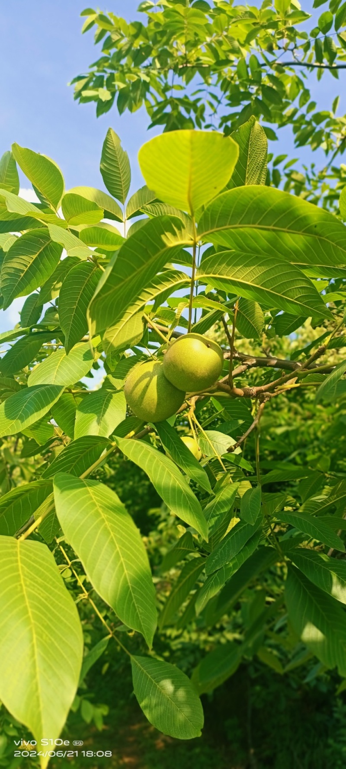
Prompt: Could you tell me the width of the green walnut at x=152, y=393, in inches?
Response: It measures about 1.8in.

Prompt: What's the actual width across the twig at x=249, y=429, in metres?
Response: About 0.004m across.

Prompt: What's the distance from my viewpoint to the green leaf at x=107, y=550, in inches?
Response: It's roughly 16.9in from the lens.

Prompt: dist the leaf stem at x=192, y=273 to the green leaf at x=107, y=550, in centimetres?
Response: roughly 20.7cm

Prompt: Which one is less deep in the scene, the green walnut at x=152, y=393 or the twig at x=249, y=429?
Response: The nearer one is the green walnut.

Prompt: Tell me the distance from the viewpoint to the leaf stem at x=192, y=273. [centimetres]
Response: Estimated at 53.4cm.

